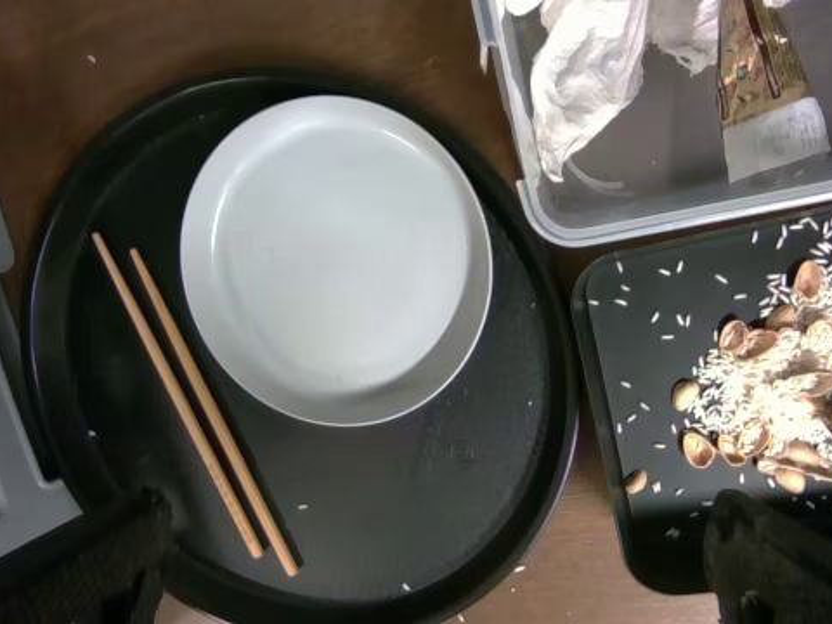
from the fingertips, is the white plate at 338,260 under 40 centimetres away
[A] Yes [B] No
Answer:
A
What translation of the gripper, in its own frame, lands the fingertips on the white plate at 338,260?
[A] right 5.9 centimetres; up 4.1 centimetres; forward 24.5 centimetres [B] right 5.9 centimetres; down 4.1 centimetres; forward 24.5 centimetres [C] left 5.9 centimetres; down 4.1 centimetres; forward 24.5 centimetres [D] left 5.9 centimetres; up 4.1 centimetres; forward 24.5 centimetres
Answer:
C
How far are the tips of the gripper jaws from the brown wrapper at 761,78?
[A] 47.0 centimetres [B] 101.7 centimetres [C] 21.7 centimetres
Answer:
C
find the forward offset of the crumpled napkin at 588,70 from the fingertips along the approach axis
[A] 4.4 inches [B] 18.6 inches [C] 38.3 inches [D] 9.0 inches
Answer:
D
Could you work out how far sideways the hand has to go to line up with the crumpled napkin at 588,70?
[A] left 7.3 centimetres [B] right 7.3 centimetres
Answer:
B
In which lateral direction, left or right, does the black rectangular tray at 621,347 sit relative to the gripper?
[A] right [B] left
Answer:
A
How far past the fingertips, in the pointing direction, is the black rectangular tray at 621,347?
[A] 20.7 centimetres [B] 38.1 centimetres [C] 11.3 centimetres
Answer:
A
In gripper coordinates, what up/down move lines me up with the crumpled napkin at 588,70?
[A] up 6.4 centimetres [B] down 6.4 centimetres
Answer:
A
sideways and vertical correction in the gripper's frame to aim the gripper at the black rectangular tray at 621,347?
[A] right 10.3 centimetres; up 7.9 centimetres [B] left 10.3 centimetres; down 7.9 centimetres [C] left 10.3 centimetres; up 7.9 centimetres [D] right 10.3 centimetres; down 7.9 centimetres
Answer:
D
